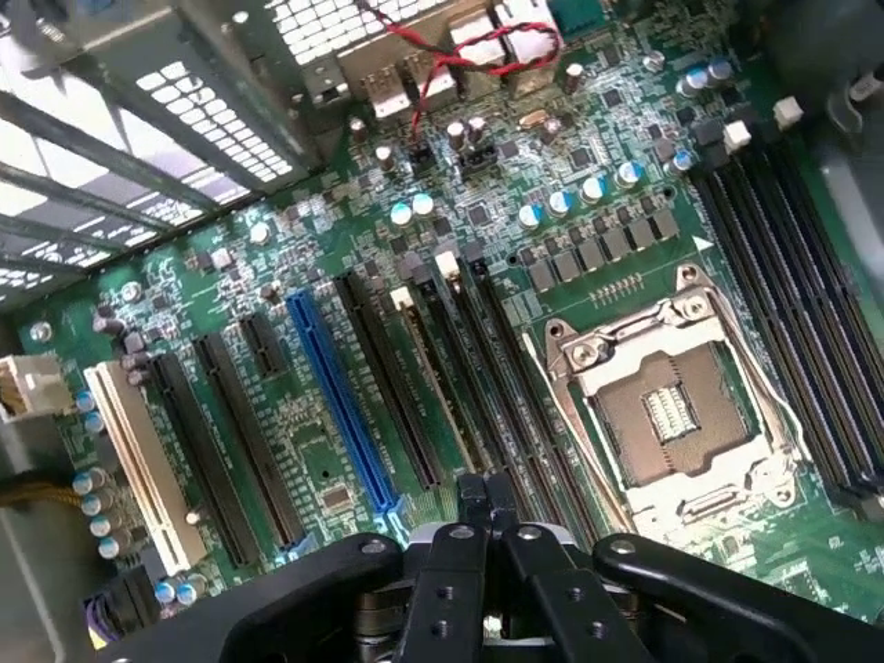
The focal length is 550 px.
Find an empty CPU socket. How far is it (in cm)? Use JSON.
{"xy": [665, 415], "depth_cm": 21.1}
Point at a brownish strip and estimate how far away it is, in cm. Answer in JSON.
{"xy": [446, 394], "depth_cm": 21.3}
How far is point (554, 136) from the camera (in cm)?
21.3
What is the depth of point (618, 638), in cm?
7.3
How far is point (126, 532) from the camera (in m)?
0.218
